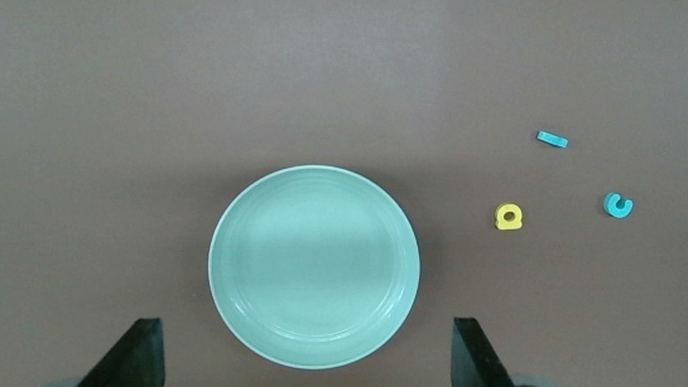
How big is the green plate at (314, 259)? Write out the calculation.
Real size ≈ 19.6 cm
Opposite edges: (208, 267), (418, 267)
Size in pixels = 418 - 208 = 210 px
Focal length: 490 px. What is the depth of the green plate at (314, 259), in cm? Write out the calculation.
Distance from the camera = focal length × real size / size in pixels = 490 × 19.6 / 210 = 45.7 cm
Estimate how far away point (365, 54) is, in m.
0.465
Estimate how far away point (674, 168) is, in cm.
48.0
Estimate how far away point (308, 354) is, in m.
0.472
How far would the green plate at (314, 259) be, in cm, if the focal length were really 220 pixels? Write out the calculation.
Distance from the camera = focal length × real size / size in pixels = 220 × 19.6 / 210 = 20.5 cm
